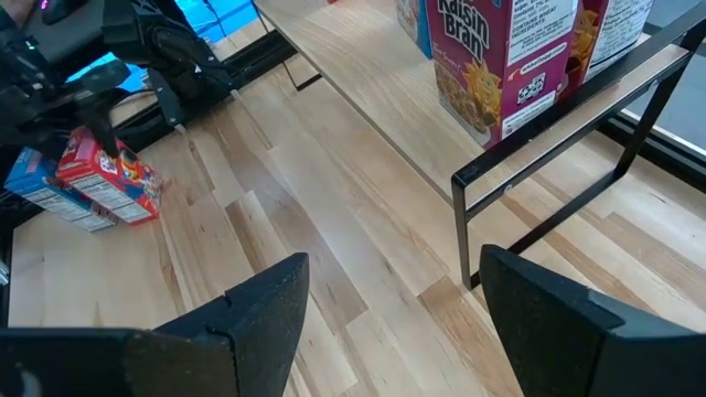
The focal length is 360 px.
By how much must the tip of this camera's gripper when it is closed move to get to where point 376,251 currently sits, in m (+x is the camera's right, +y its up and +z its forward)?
(0.007, -0.039, 0.279)

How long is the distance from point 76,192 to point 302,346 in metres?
0.357

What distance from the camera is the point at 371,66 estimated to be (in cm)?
32.4

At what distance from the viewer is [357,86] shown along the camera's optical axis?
314 millimetres

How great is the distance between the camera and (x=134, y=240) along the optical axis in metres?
0.488

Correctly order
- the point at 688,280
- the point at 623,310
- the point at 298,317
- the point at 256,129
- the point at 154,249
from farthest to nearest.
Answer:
the point at 256,129, the point at 154,249, the point at 688,280, the point at 298,317, the point at 623,310

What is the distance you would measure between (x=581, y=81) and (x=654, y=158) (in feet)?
0.706

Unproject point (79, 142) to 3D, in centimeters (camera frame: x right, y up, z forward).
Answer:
(-33.8, 6.7, 42.4)

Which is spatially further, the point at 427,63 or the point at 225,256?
the point at 225,256

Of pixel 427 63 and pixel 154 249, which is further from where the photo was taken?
pixel 154 249

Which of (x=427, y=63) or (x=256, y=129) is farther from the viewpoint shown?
(x=256, y=129)

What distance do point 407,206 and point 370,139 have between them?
0.120m

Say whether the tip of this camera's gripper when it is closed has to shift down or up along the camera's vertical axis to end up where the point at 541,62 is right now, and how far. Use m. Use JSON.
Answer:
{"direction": "up", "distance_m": 0.087}

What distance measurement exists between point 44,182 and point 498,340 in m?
0.521

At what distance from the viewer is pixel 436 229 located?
383 millimetres

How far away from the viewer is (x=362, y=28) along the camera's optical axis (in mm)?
360

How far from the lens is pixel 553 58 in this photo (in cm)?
18.0

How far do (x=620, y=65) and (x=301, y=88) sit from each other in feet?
1.482

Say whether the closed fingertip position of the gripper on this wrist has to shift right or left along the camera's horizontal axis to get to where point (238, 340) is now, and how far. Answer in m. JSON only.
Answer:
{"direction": "left", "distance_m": 0.031}

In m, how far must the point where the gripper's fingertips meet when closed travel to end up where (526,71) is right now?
0.130

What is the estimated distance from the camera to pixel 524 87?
187mm

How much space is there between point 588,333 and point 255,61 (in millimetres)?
662

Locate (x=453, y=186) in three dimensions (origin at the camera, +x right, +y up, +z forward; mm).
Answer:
(53, 7, 202)

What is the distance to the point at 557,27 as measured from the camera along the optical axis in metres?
0.165

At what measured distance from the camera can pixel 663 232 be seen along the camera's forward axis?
322 mm

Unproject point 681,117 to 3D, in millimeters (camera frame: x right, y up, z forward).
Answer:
(336, 85, 371)

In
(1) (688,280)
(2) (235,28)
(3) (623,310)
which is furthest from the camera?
(2) (235,28)
